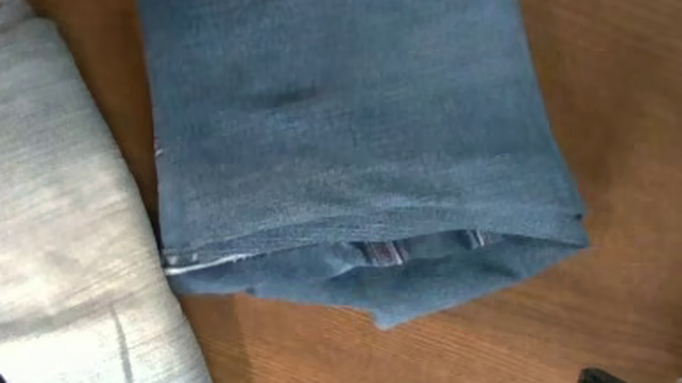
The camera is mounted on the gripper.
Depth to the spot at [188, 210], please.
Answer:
~24.9 centimetres.
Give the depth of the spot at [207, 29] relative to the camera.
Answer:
~26.3 centimetres.
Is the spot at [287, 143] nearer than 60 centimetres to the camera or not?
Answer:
Yes.
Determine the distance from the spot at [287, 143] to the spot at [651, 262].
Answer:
~21.2 centimetres.
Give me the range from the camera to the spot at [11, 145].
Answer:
~26.0 centimetres.
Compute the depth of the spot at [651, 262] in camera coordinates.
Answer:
~32.2 centimetres.
